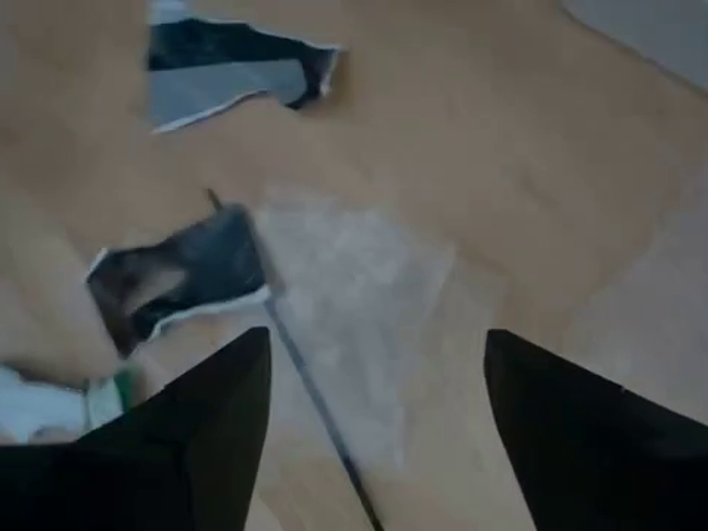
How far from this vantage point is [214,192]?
0.723ft

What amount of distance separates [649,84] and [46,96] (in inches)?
10.87

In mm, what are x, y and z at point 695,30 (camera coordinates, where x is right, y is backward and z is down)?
(111, -161, -77)

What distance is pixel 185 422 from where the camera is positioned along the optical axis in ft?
0.209

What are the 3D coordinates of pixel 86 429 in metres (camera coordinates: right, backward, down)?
(-0.137, -0.236, 0.084)

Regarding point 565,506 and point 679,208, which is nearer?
point 565,506

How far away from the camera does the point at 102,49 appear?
9.09 inches

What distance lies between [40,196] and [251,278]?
0.127 meters

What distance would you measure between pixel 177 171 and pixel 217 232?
3.6 cm

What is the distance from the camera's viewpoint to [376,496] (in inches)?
8.20

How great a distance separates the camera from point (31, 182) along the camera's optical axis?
240mm

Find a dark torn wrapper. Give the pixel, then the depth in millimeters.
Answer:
(179, 273), 221 millimeters

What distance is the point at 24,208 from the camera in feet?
0.792

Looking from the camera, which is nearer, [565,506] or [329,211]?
[565,506]

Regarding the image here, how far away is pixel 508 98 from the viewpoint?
0.643ft

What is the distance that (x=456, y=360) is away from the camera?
201 mm

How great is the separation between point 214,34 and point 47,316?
0.164 metres

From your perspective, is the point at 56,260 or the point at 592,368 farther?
the point at 56,260
